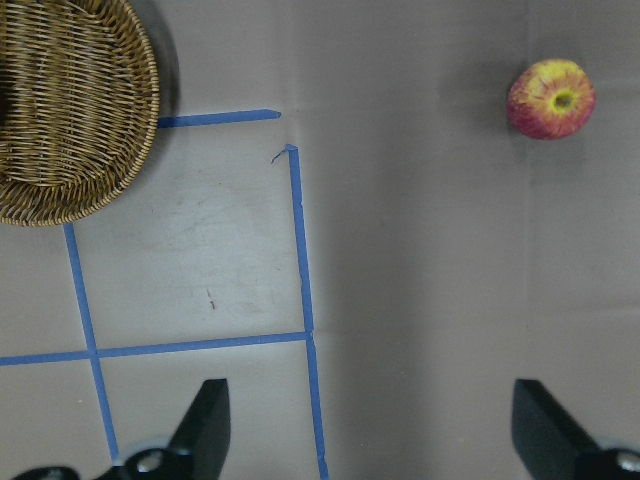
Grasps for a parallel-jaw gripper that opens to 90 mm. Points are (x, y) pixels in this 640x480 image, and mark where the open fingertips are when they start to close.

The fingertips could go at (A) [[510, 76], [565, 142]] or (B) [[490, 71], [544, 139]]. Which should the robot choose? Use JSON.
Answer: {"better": "A", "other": "finger_hits_object"}

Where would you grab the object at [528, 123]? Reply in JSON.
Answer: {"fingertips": [[538, 52], [547, 151]]}

